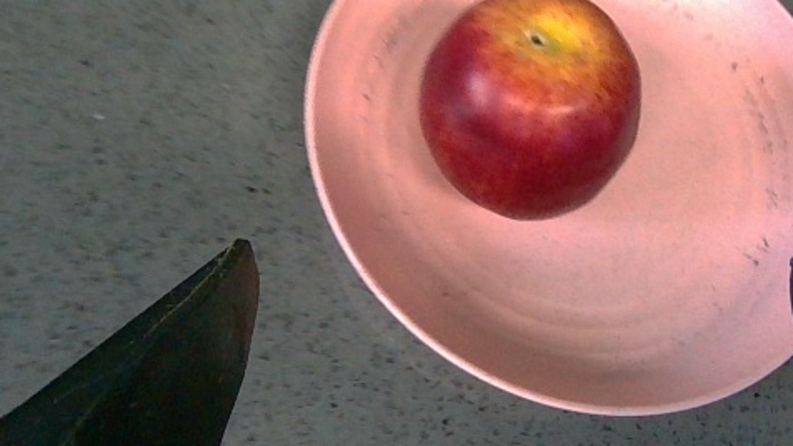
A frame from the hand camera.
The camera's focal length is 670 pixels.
How far above or below the gripper's pointing line is the plate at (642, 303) in the wrist camera image? Roughly is fine.
=> That's 0.12 m down, gripper frame.
how much left or right till im lined up with the plate
Roughly is fine.
=> 0.06 m right, roughly.
How far ahead along the tool axis is the apple from the TCP? Roughly is fine.
=> 0.11 m more.
remaining fingertip advance to the plate? Roughly is fine.
=> It's 0.11 m.
